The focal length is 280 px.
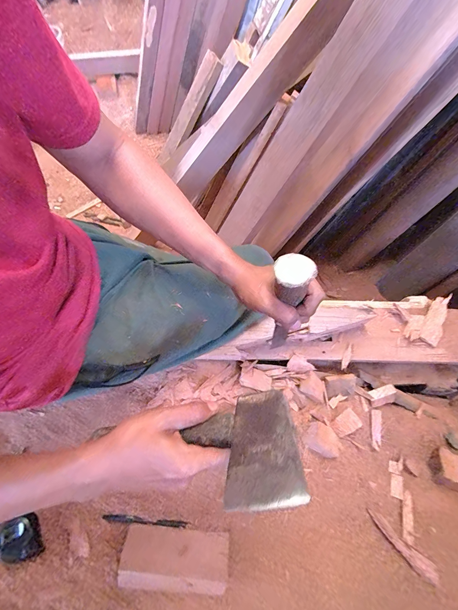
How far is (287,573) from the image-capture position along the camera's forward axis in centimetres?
48.4

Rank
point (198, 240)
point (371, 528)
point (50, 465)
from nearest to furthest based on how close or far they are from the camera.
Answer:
point (50, 465)
point (198, 240)
point (371, 528)

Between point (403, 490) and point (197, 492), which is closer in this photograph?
point (197, 492)

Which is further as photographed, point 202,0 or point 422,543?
point 202,0

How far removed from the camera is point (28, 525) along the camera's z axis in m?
0.480

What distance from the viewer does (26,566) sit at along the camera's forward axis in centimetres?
45.0

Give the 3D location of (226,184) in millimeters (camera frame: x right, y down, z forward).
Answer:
(-12, -519, 1207)

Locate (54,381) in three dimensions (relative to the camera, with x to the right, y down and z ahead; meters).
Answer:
(-0.237, 0.103, 0.381)

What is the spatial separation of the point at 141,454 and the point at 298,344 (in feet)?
1.414

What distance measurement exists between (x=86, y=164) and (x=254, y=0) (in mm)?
1781

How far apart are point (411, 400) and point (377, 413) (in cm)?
12.3

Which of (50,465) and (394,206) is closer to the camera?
(50,465)

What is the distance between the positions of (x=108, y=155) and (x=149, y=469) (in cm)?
34.4

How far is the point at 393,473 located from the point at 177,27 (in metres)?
2.226

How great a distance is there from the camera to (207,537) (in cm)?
48.3

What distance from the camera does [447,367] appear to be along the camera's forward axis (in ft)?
2.344

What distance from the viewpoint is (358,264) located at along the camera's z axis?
4.339ft

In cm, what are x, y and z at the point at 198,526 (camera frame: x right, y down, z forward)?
(-5.3, 38.7, 49.0)

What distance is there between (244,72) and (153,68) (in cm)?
88.6

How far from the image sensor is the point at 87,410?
0.550 m

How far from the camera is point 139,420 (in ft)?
0.879

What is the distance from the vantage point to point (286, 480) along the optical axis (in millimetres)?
215

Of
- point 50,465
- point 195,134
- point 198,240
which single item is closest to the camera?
point 50,465
